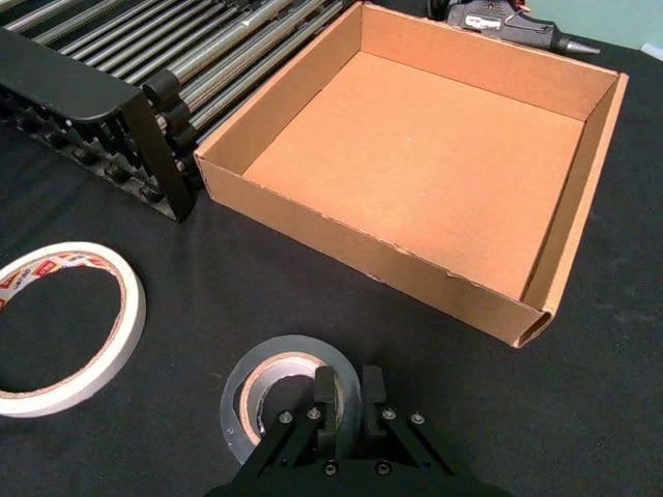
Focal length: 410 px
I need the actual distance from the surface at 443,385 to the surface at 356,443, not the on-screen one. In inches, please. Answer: Around 2.0 inches
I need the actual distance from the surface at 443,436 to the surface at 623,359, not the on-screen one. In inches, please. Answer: Around 3.9 inches
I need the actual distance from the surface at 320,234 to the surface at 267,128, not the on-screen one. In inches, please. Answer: Around 3.9 inches
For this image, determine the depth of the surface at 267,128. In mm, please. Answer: Around 276 millimetres
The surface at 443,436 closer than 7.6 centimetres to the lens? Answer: Nope
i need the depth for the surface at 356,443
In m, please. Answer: Around 0.171 metres
